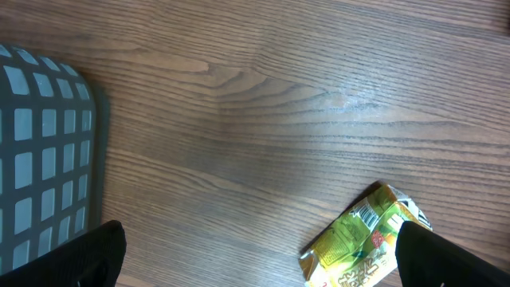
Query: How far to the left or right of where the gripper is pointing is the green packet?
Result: right: 0.092 m
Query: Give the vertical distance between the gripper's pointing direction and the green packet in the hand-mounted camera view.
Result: down: 0.144 m
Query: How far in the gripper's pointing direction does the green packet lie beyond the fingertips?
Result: 0.109 m
